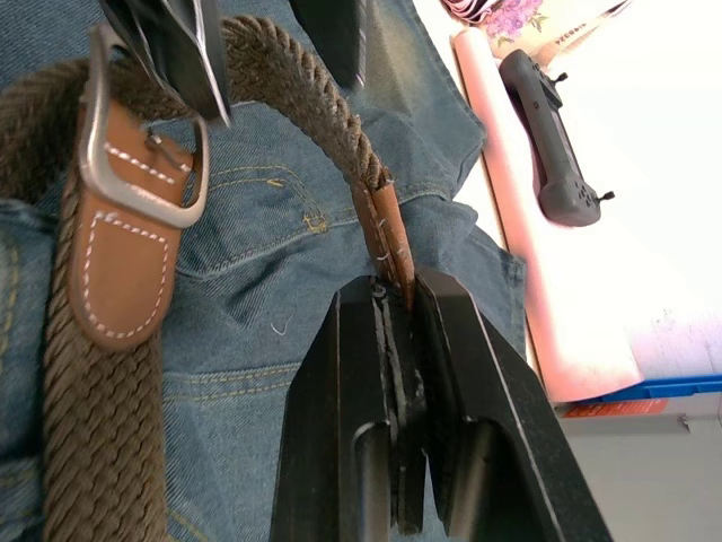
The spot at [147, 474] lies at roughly 10.7 centimeters from the camera.
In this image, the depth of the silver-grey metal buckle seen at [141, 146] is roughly 11.1 centimeters.
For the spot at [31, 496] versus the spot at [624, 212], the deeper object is the spot at [624, 212].
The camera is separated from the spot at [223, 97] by 8.7 centimeters.
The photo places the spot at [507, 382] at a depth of 6.2 centimeters.
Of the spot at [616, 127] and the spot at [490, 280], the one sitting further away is the spot at [616, 127].
